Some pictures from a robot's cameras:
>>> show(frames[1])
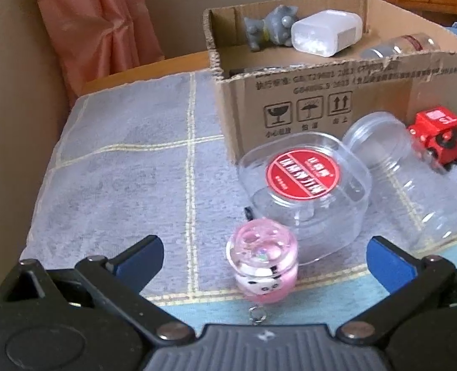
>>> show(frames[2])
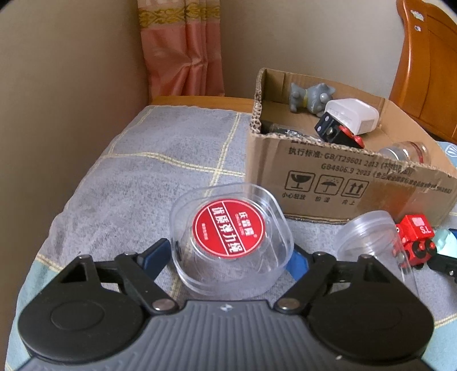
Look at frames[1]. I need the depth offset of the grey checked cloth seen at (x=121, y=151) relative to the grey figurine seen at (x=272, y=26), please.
Around -7.9 centimeters, I think.
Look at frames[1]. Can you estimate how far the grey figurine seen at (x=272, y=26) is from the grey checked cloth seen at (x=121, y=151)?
Around 24.1 centimeters, point to point.
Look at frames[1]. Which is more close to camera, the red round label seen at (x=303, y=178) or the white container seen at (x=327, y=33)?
That's the red round label.
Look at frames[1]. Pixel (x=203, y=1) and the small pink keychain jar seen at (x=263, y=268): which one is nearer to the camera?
Going with the small pink keychain jar seen at (x=263, y=268).
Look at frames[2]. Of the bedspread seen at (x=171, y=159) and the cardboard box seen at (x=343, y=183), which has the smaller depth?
I'd say the cardboard box.
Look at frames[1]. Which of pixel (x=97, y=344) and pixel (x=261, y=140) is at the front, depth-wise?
Pixel (x=97, y=344) is nearer the lens.
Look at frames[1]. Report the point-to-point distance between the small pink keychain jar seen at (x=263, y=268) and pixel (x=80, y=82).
Around 67.9 centimeters.
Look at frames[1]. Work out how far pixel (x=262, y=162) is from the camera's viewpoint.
Pixel (x=262, y=162) sits about 19.6 centimeters away.
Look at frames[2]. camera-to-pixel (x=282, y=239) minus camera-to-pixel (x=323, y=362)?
Pixel (x=282, y=239) is 9.0 centimeters farther back.
